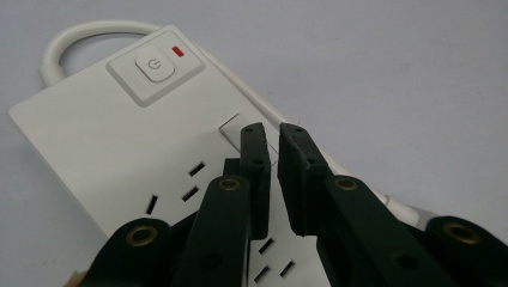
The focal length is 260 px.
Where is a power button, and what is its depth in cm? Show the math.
Pixel: (153, 63)
Opposite edges: (145, 74), (163, 55)
Span in pixels = sqrt((163 - 145)^2 + (74 - 55)^2) = 26 px
Real span ≈ 1.3 cm
Distance from the camera = focal length * real span / span in pixels = 260 * 1.3 / 26 = 13.0 cm
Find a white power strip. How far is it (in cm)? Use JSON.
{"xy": [131, 128], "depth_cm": 11.5}
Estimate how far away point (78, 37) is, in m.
0.146
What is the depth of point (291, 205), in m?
0.085
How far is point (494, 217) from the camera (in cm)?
17.0
